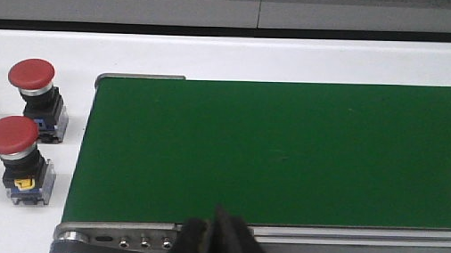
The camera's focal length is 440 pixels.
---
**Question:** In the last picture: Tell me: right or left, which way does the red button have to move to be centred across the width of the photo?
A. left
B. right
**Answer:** B

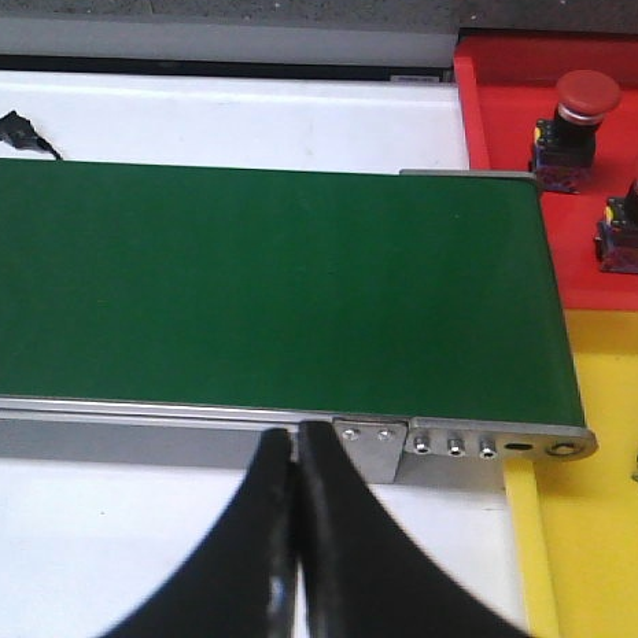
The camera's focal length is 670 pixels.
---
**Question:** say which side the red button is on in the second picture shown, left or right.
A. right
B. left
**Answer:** A

